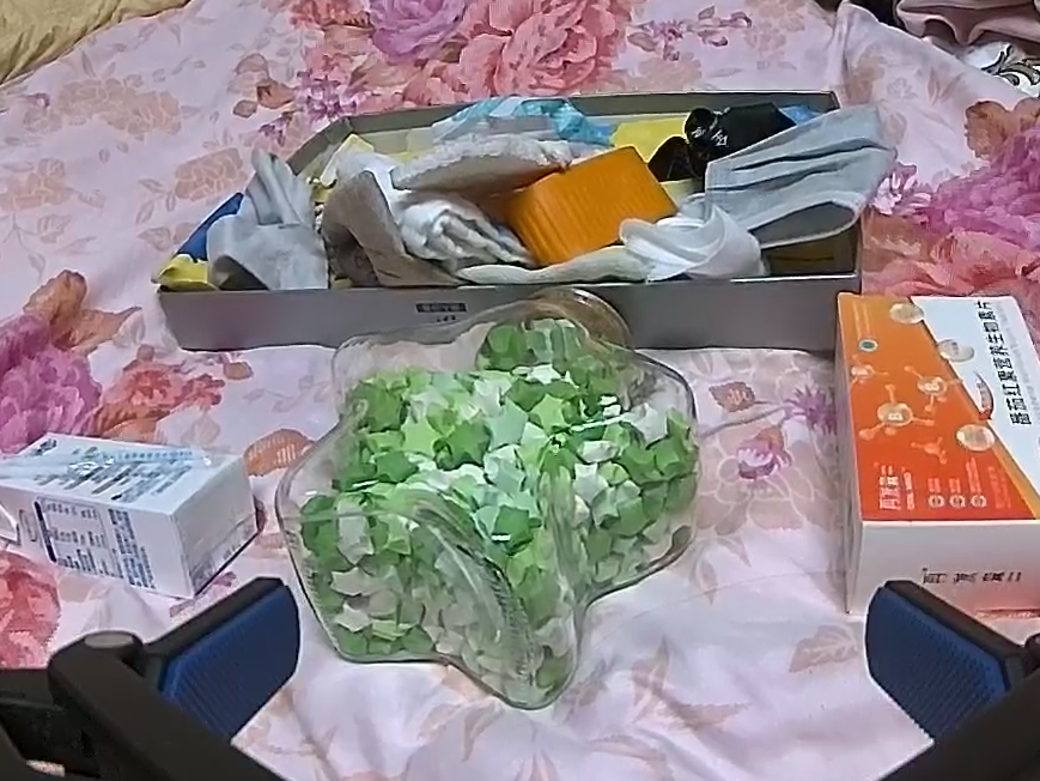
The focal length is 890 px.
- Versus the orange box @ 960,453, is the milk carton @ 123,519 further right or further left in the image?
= left
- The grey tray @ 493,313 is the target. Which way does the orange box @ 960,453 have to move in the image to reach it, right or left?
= left
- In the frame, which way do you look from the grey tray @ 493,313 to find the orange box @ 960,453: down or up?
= down
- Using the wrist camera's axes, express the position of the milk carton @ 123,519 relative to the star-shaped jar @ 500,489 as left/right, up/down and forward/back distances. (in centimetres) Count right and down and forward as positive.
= [-14.1, +1.6, +1.2]
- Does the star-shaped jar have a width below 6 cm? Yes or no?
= No.
